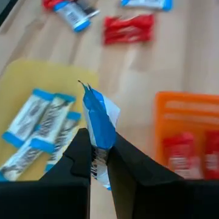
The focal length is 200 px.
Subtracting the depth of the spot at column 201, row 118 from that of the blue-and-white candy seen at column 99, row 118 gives -18.0 cm.
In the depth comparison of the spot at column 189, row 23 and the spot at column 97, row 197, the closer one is the spot at column 97, row 197.
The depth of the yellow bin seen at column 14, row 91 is 27.5 cm.
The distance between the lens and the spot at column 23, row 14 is 40.8 cm.
